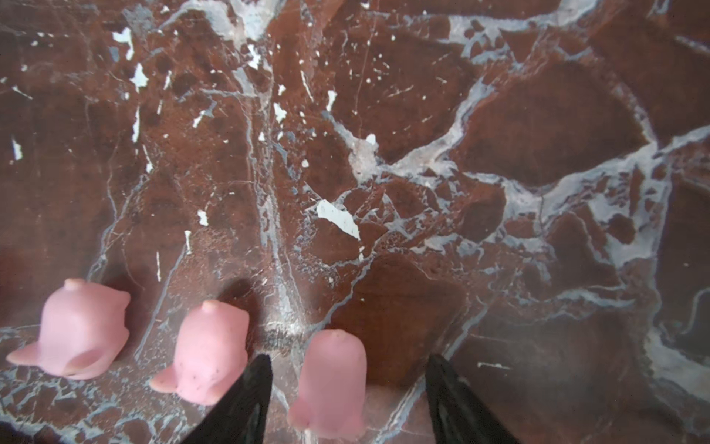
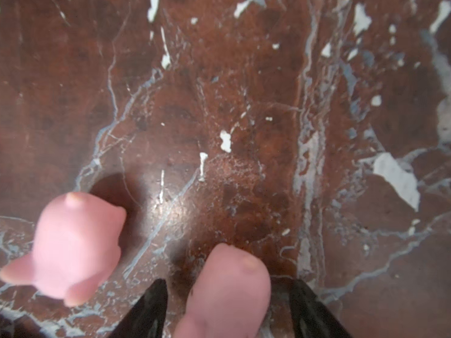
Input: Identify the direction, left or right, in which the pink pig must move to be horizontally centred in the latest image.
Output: right
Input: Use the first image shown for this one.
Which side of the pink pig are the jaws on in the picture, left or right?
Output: right
